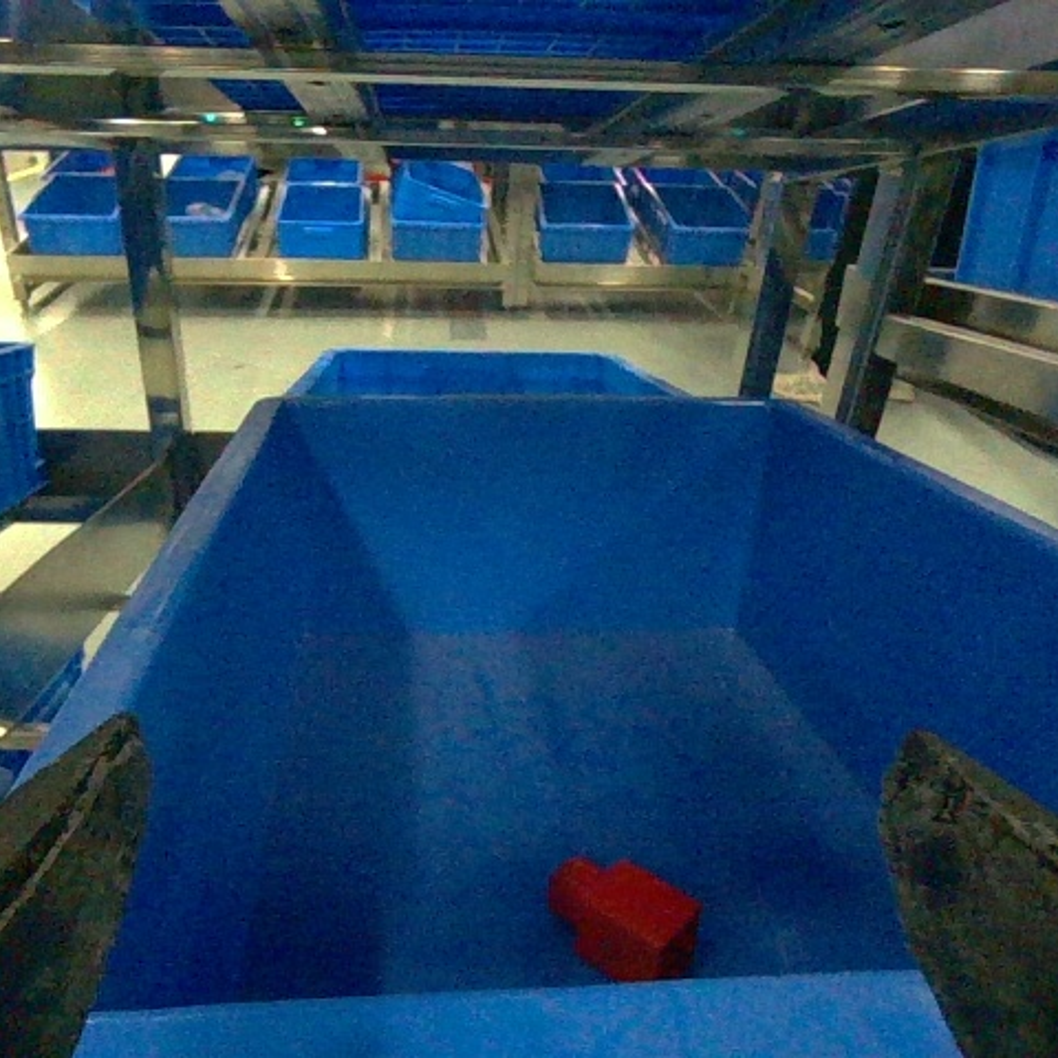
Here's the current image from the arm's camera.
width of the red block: 0.044 m
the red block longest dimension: 0.063 m
